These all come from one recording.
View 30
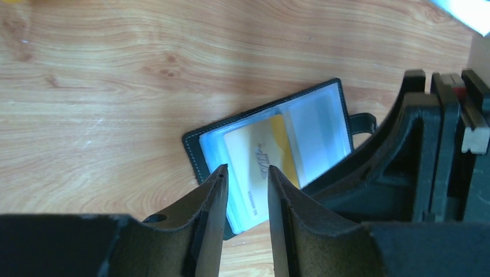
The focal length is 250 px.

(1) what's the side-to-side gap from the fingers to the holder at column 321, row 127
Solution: Best guess: 6.8 centimeters to the right.
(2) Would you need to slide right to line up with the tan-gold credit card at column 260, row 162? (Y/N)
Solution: Y
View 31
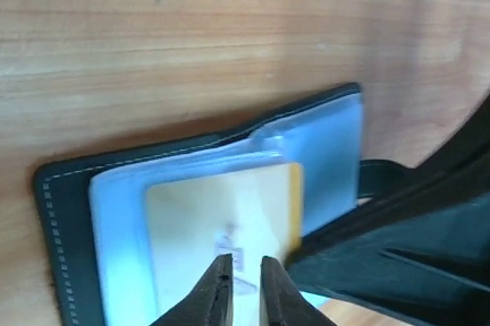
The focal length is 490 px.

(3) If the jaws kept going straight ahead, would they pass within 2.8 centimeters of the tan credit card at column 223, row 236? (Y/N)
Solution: Y
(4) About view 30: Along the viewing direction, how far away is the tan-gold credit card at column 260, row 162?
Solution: About 21.6 centimeters.
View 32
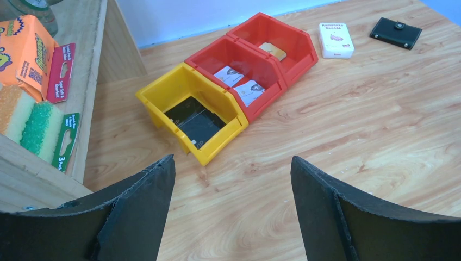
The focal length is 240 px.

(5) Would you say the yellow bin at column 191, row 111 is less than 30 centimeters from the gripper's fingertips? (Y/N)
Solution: N
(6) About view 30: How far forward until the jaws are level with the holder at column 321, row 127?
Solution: 7.7 centimeters or so.
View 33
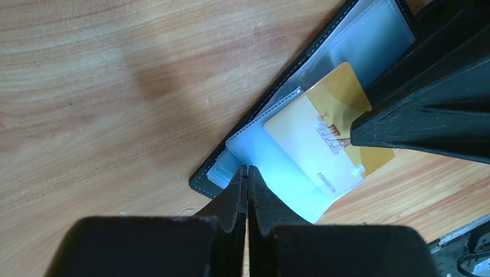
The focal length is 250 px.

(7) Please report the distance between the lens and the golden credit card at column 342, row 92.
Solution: Close to 13.0 centimeters.
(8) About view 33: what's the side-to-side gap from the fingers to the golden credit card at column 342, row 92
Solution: Around 4.9 centimeters to the right.
